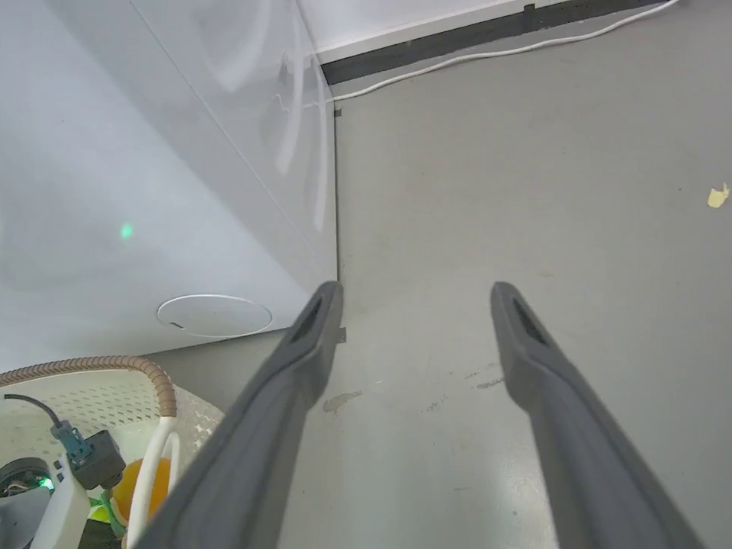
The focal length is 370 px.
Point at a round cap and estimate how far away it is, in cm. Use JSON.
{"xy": [213, 315], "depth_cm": 40.5}
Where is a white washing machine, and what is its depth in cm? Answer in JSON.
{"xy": [110, 190], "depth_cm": 24.4}
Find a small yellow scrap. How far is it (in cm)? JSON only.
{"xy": [718, 196], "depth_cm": 46.5}
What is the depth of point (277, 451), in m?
0.065
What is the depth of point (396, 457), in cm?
39.2
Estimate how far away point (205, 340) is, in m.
0.457
